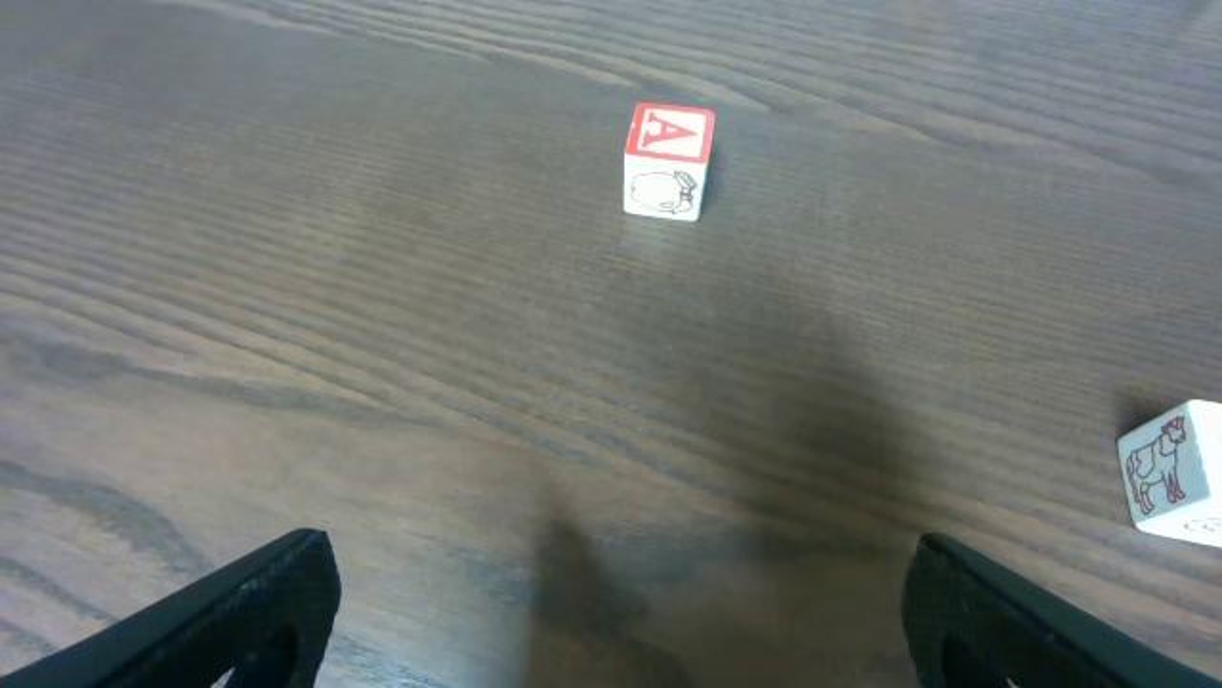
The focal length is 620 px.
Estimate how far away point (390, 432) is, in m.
0.202
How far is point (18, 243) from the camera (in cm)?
24.3
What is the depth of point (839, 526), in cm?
18.5
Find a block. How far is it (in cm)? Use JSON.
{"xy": [669, 150], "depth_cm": 22.4}
